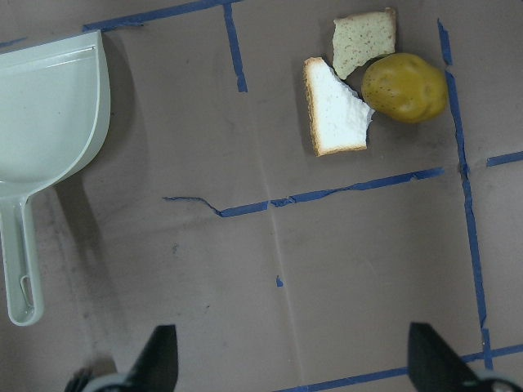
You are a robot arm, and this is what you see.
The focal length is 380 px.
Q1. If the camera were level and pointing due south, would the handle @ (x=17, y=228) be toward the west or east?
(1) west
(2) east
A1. 2

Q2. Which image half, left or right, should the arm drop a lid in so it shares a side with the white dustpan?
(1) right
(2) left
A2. 2

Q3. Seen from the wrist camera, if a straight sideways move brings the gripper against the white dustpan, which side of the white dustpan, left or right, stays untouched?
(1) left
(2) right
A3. 1

